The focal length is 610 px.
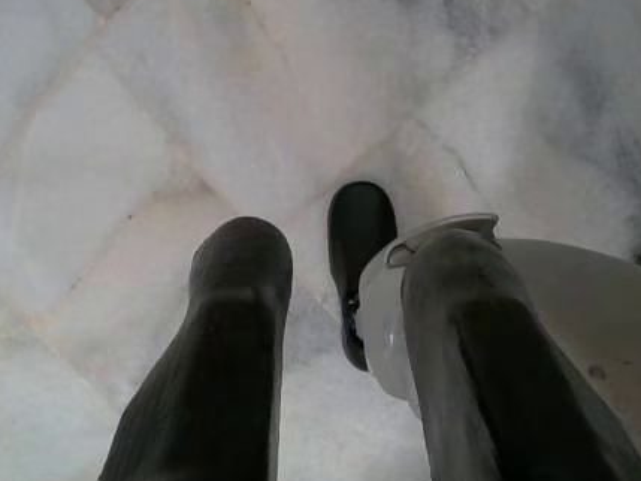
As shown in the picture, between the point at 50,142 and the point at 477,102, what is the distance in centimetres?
44.0

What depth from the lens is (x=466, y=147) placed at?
2.049 ft

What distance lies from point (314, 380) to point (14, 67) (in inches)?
17.75

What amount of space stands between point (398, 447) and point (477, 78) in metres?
0.40

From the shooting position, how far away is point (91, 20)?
0.61 metres

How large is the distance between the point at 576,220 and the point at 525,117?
12.0 cm

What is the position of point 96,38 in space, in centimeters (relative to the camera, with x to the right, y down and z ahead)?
(-22.7, -20.5, 60.8)

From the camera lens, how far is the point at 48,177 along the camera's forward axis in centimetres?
62.8

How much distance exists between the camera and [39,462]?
2.200 feet

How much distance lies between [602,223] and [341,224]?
0.27 m

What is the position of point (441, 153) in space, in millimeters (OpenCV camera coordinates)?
(123, -89, 625)

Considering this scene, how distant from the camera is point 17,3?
604 mm

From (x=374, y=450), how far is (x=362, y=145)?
0.33m

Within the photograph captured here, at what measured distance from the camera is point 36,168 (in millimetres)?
627

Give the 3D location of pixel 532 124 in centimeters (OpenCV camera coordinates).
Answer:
(21.4, -11.7, 62.2)

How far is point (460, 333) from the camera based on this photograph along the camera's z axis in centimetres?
7.0

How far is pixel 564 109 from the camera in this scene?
2.036 ft

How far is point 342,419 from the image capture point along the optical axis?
0.66 m
